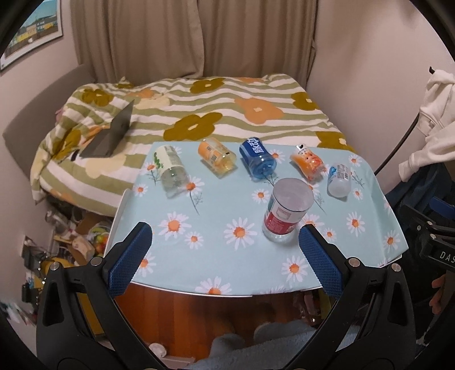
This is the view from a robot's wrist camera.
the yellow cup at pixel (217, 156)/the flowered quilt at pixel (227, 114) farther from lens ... flowered quilt
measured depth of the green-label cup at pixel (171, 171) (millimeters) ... 359
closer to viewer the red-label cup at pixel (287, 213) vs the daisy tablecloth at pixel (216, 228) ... red-label cup
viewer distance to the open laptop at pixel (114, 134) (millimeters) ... 702
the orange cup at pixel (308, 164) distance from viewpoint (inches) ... 15
